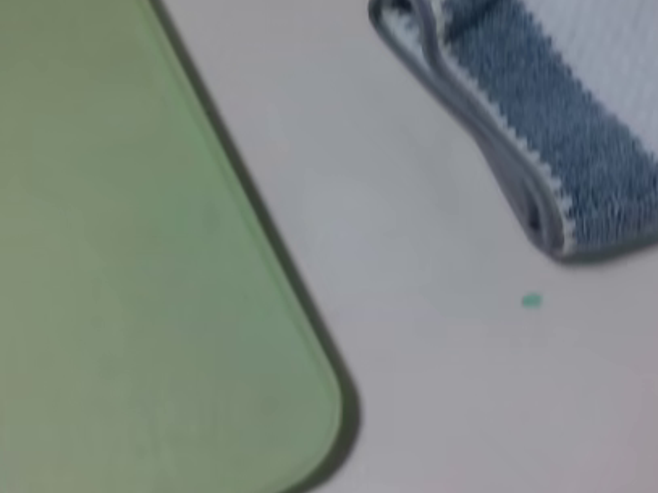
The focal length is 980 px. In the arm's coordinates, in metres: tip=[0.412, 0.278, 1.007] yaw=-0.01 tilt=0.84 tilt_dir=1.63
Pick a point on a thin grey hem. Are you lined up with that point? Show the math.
Thin grey hem: at (531, 199)
Spot straight below the gripper: below the image
Gap right in the image: about 0.055 m
Gap up in the image: about 0.149 m
Image right, in the arm's axes = (cos(yaw), sin(yaw)) = (cos(-0.01), sin(-0.01)) = (1.000, -0.010)
Image up, in the arm's axes = (-sin(yaw), cos(yaw)) = (0.010, 1.000)
Move = gap right * image right + gap up * image up = 0.055 * (1.000, -0.010) + 0.149 * (0.010, 1.000) = (0.056, 0.148) m
New position = tip + move = (0.412, 0.278) + (0.056, 0.148) = (0.468, 0.426) m
Distance to move = sqrt(0.056^2 + 0.148^2) = 0.158 m
Lined up (within 0.02 m)? 0.158 >= 0.02, so no
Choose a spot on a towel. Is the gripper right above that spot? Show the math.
Towel: at (639, 34)
Spot straight below the gripper: below the image
Gap right in the image: about 0.106 m
Gap up in the image: about 0.219 m
Image right, in the arm's axes = (cos(yaw), sin(yaw)) = (cos(-0.01), sin(-0.01)) = (1.000, -0.010)
Image up, in the arm's axes = (-sin(yaw), cos(yaw)) = (0.010, 1.000)
Move = gap right * image right + gap up * image up = 0.106 * (1.000, -0.010) + 0.219 * (0.010, 1.000) = (0.108, 0.218) m
New position = tip + move = (0.412, 0.278) + (0.108, 0.218) = (0.520, 0.496) m
Distance to move = sqrt(0.108^2 + 0.218^2) = 0.243 m
Lined up (within 0.02 m)? 0.243 >= 0.02, so no
